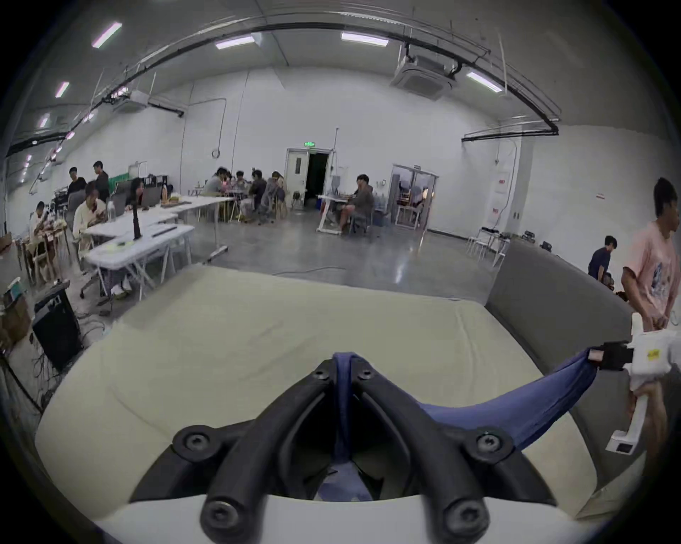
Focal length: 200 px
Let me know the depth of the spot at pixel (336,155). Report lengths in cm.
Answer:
The camera is 573.1 centimeters from the spot at pixel (336,155).
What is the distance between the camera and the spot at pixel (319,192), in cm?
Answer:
Roughly 641.4 centimeters from the viewpoint.
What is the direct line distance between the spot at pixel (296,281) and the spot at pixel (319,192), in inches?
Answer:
My estimate is 236.1 inches.
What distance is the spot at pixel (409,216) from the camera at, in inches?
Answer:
The camera is 263.0 inches from the spot at pixel (409,216).
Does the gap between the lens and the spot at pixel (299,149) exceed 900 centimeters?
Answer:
No.
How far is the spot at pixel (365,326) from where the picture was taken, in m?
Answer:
I'd say 0.831 meters.
